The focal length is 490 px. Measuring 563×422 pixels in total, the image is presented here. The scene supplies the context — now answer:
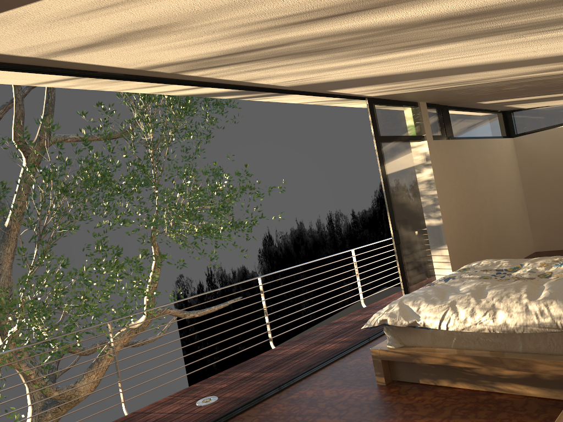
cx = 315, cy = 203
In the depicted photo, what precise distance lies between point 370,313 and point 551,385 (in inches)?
125

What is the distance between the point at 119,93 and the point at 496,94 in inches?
203

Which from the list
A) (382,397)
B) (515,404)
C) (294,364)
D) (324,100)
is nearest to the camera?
(515,404)

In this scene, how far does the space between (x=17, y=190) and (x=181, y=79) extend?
29.5ft

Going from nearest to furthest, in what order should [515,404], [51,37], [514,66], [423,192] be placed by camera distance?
[51,37]
[515,404]
[514,66]
[423,192]

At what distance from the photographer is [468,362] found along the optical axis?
310cm

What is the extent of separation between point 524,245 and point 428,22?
20.9 ft

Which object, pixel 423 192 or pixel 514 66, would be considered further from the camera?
pixel 423 192

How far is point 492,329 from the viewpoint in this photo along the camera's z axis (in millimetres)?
3022

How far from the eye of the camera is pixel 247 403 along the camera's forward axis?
3.69m

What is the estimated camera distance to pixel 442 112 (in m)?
6.66

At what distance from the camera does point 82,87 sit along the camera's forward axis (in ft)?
12.2

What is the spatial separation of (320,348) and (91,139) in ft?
29.8

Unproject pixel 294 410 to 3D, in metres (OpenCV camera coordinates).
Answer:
(-0.15, 1.45, 3.41)

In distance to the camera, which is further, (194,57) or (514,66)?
(514,66)

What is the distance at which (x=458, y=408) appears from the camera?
2974mm

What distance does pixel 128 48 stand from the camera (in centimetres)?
261

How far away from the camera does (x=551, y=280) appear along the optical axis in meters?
3.24

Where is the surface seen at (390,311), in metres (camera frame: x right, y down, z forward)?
(0.54, 0.79, 3.54)

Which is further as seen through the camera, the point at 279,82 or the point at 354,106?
the point at 354,106

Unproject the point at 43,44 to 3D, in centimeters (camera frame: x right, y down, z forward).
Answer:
(-135, -80, 242)

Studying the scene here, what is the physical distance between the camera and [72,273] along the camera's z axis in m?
6.19

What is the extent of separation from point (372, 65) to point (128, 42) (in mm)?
1724
